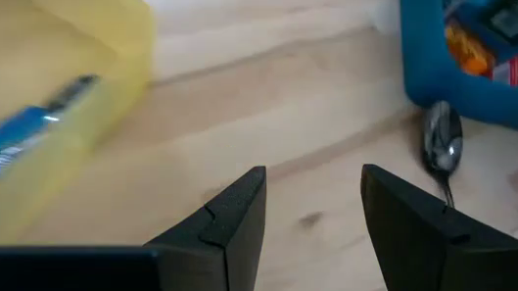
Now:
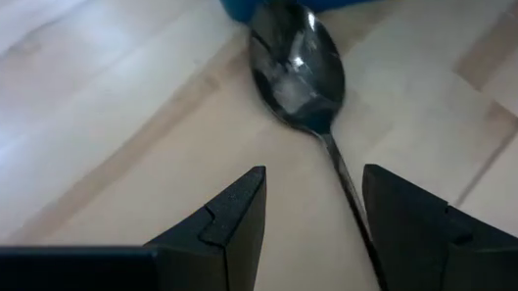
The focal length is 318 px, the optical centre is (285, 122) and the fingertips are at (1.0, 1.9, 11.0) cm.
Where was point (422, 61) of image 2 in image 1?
[493, 165]
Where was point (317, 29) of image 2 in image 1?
[460, 125]
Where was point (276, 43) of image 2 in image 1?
[446, 125]
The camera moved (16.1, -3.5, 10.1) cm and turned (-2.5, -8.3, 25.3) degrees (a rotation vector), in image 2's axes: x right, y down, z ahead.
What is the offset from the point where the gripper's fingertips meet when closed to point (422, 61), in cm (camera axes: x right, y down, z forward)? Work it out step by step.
Match in image 1: (493, 165)
Lens distortion: small
Without the rotation = (493, 165) rotated by (2.5, 8.3, -25.3) degrees = (560, 41)
Disparity in x = 560 - 422 = 138 px
Pixels from centre = 560 - 285 = 275 px
Depth = (focal length × move right - pixels from centre × move ahead) / disparity = (318 × 16.1 - 275 × 10.1) / 138 = (5119.8 - 2777.5) / 138 = 2342.3 / 138 = 17.0 cm
Right of the camera = (x - centre x) × depth / focal length = (422 - 285) × 17.0 / 318 = 7.3 cm
Down from the camera = (y - centre y) × depth / focal length = (61 - 122) × 17.0 / 318 = -3.3 cm
From the fingertips = (right, down, depth) - fingertips = (7.3, -3.3, 17.0) - (1.0, 1.9, 11.0) = (6.3, -5.2, 6.0) cm
If I closed now, would that point be between the fingertips? no
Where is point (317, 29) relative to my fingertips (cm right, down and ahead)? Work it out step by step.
Match in image 1: (460, 125)
Lens distortion: small
Without the rotation = (460, 125) rotated by (2.5, 8.3, -25.3) degrees = (505, 18)
Disparity in x = 505 - 317 = 188 px
Pixels from centre = 505 - 285 = 220 px
Depth = (focal length × move right - pixels from centre × move ahead) / disparity = (318 × 16.1 - 220 × 10.1) / 188 = (5119.8 - 2222) / 188 = 2897.8 / 188 = 15.4 cm
Right of the camera = (x - centre x) × depth / focal length = (317 - 285) × 15.4 / 318 = 1.5 cm
Down from the camera = (y - centre y) × depth / focal length = (29 - 122) × 15.4 / 318 = -4.5 cm
From the fingertips = (right, down, depth) - fingertips = (1.5, -4.5, 15.4) - (1.0, 1.9, 11.0) = (0.5, -6.4, 4.4) cm
If I closed now, would that point be between the fingertips? no
